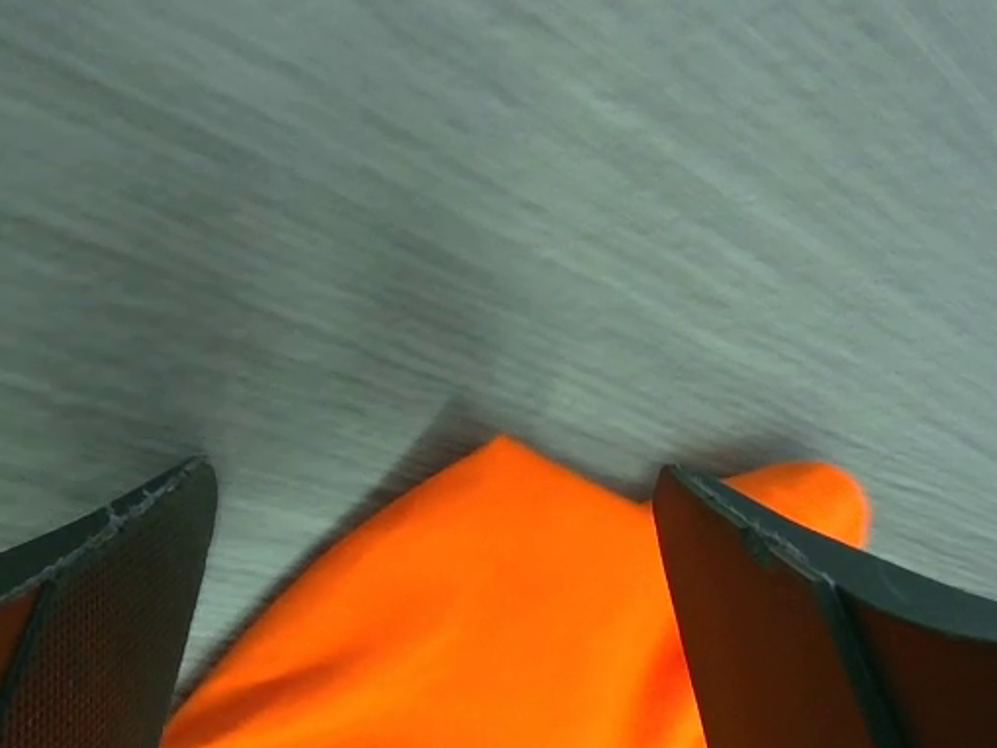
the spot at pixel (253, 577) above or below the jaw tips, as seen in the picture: below
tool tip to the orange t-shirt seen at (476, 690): 7 cm
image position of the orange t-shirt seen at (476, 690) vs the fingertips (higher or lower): lower
